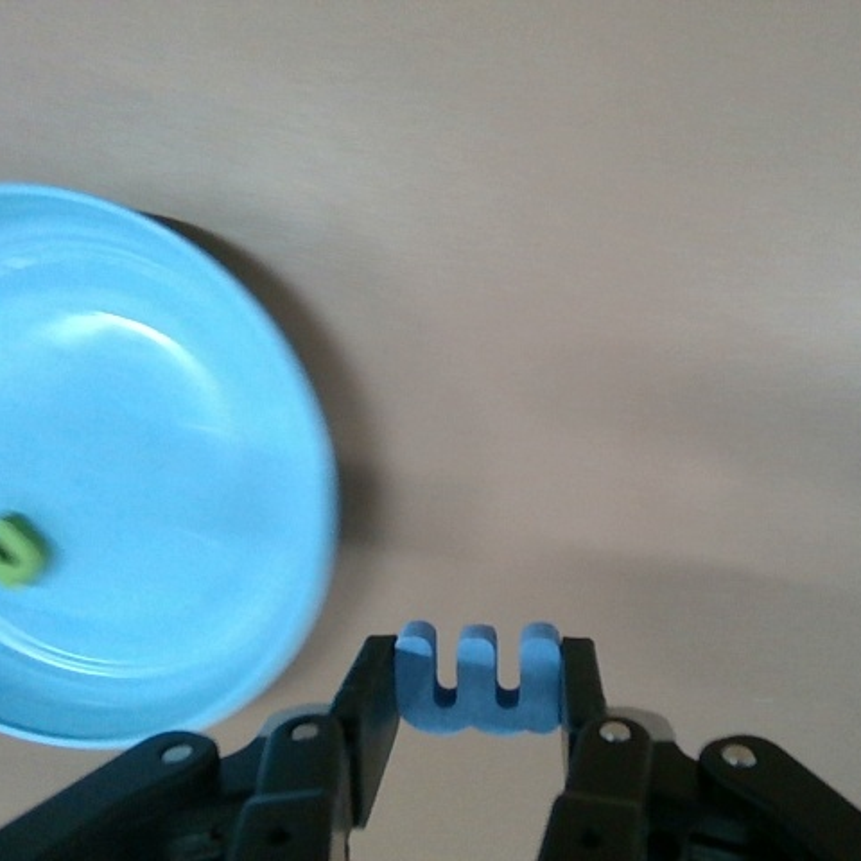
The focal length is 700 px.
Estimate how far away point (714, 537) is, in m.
0.253
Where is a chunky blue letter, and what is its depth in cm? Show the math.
Location: (481, 678)
Endpoints: (481, 625), (481, 730)
Span in pixels = 730 − 625 = 105 px
Real span ≈ 2.2 cm
Distance = focal length × real span / span in pixels = 700 × 2.2 / 105 = 14.7 cm
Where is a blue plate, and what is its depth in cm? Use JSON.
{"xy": [119, 413], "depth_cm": 25.1}
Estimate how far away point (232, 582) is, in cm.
26.0
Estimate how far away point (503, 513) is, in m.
0.256
